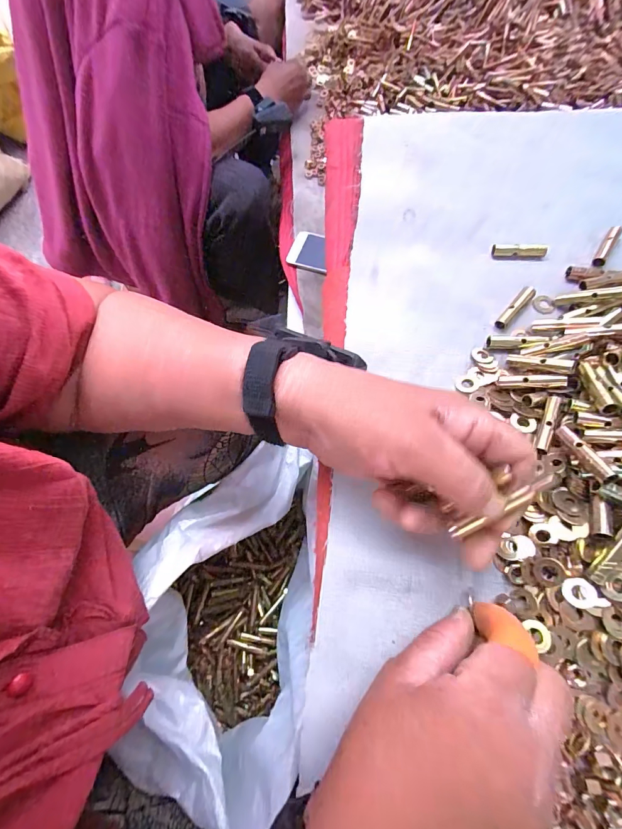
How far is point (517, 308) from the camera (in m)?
0.295
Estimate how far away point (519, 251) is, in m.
0.321
